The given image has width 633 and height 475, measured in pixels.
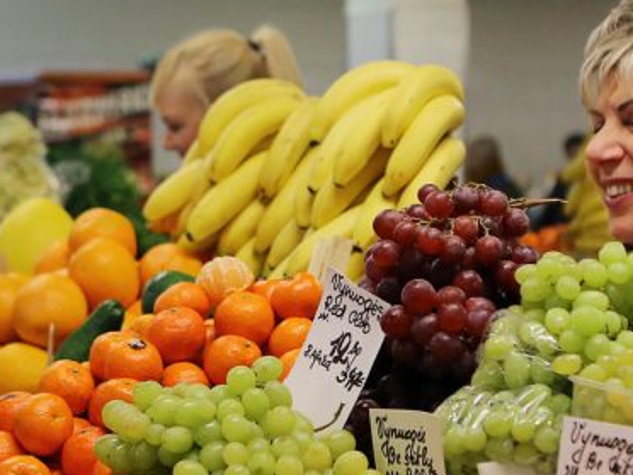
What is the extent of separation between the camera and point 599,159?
2713 millimetres

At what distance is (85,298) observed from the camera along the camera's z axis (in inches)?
115

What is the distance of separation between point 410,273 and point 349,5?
701 centimetres

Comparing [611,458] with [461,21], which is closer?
[611,458]

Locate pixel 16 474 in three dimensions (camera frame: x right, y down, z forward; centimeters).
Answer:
(-43, 34, 209)

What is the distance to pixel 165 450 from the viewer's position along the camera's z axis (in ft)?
5.93

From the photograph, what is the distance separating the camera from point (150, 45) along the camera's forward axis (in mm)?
15033

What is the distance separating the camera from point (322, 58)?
52.9 feet

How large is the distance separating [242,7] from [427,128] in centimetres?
1285

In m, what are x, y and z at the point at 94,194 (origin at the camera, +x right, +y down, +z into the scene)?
(-0.74, -0.14, 4.89)

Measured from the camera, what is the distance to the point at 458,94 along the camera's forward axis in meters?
3.13

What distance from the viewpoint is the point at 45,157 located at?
5.89 m

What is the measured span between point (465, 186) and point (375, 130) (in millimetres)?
834

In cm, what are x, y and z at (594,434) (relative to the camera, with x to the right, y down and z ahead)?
(28, 20, 152)

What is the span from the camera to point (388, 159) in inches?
117

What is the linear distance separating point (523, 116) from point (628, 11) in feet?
43.0

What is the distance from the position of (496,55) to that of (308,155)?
13631mm

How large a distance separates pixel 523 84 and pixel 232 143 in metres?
12.9

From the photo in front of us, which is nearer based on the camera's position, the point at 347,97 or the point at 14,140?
the point at 347,97

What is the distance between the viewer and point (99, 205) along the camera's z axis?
4.81m

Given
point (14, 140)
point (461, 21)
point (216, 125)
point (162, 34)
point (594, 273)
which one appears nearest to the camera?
point (594, 273)

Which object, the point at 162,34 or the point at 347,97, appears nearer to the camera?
the point at 347,97

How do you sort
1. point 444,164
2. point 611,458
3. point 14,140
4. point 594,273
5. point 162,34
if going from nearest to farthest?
point 611,458 < point 594,273 < point 444,164 < point 14,140 < point 162,34
